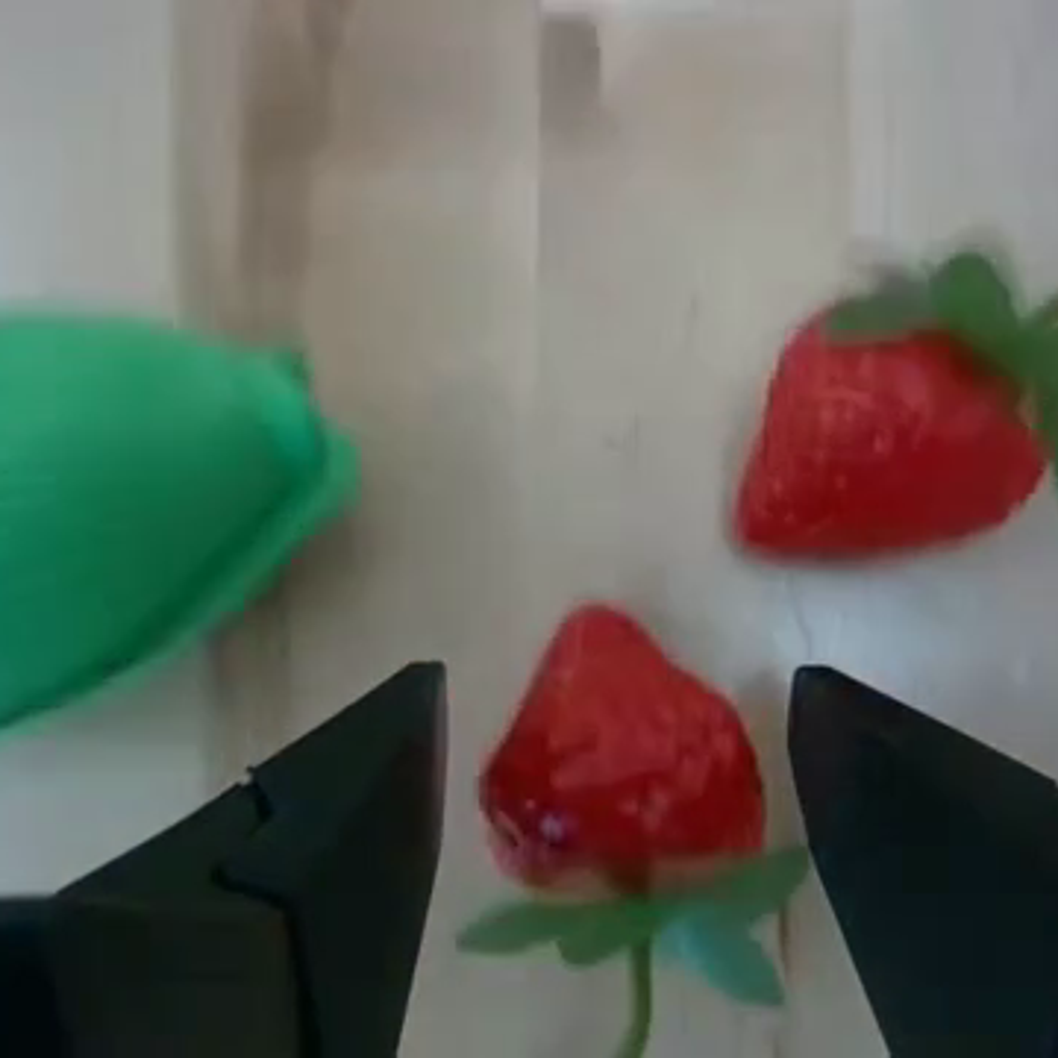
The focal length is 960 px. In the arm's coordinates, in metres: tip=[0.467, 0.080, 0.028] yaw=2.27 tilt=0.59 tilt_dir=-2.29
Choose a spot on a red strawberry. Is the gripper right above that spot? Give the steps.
Red strawberry: pixel (621, 780)
Where the gripper would land: (622, 705)
Error right in the image ≈ 0.001 m
Error up in the image ≈ -0.008 m
Image right, in the arm's axes = (cos(yaw), sin(yaw)) = (cos(2.27), sin(2.27)) = (-0.644, 0.765)
Image up, in the arm's axes = (-sin(yaw), cos(yaw)) = (-0.765, -0.644)
Move = error right × image right + error up × image up = 0.001 × (-0.644, 0.765) + (-0.008) × (-0.765, -0.644) = (0.005, 0.006) m
Target = tip + move = (0.467, 0.080) + (0.005, 0.006) = (0.472, 0.086) m
Length of the move = √(0.005² + 0.006²) = 0.008 m
Lined up (within 0.02 m)? 0.008 < 0.02, so yes
